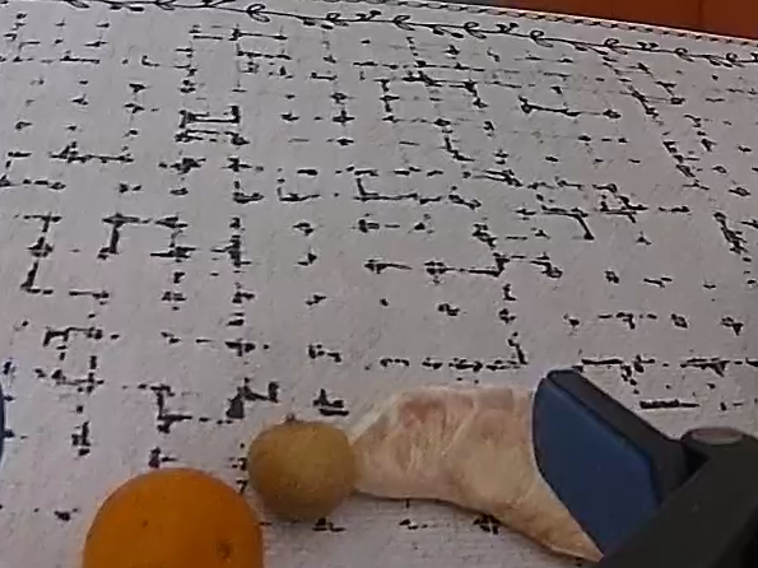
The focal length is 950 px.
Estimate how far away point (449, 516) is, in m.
0.23
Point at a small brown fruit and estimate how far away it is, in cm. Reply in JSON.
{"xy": [303, 465], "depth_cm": 21.5}
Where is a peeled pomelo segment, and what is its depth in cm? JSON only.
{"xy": [475, 461], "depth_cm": 23.0}
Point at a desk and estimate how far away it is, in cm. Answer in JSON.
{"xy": [154, 176], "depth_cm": 34.2}
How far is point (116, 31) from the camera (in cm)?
44.1
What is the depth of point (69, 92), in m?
0.39
